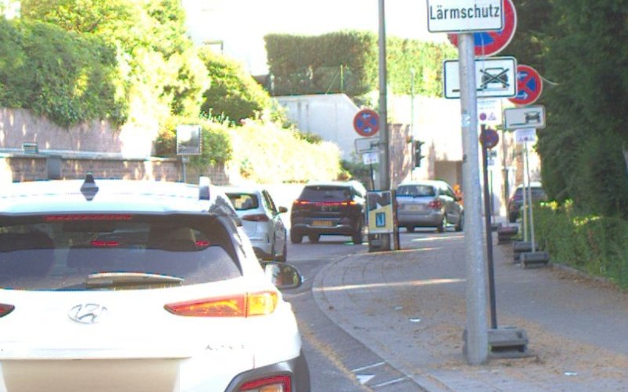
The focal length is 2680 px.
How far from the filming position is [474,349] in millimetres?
22886

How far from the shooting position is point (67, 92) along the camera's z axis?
74174 mm

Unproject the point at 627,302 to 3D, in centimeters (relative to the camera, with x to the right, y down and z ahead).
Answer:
(334, 113, 2886)

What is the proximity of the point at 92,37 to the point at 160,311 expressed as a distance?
223 ft

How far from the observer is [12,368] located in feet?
32.8

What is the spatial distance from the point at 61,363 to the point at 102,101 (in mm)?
68006

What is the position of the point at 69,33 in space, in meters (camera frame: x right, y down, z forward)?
(-6.93, -4.57, 75.85)

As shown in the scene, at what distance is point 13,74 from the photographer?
6922cm

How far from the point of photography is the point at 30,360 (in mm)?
9990

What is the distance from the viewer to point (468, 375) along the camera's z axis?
20.1 meters

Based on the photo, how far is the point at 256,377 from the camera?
1014 centimetres

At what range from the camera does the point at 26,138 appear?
2769 inches

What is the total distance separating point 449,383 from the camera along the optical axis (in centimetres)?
1954

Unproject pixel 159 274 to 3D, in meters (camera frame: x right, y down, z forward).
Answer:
(-0.59, 0.30, 10.21)
